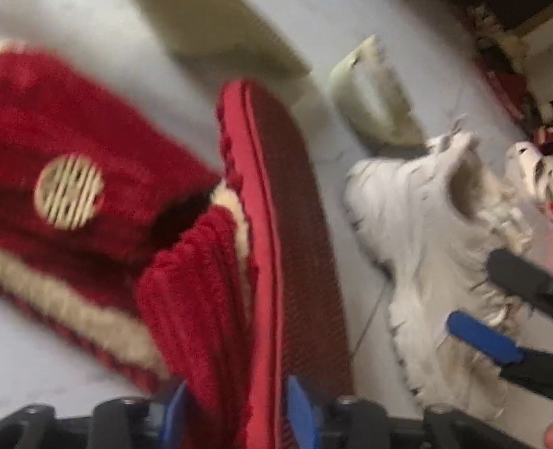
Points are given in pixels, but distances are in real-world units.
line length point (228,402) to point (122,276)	0.073 m
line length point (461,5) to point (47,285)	2.315 m
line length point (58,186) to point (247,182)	0.080 m
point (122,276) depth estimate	0.174 m
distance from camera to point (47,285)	0.157 m
